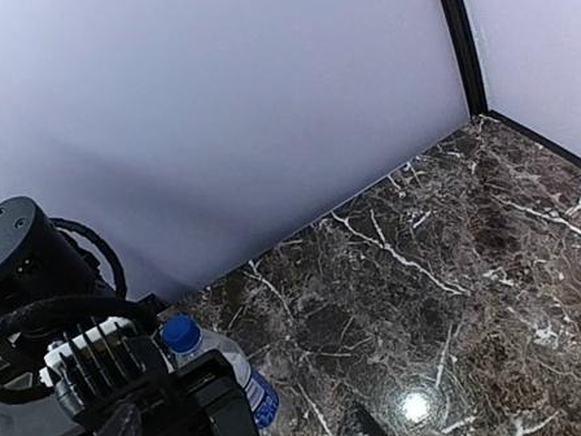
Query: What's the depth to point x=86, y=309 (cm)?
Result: Approx. 14 centimetres
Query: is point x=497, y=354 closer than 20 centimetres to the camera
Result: Nope
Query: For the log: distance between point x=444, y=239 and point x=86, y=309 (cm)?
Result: Approx. 56 centimetres
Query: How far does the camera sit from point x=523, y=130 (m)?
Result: Approx. 0.70 metres
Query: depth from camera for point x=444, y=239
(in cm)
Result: Approx. 62 centimetres
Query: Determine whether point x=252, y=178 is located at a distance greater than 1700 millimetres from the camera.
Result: Nope
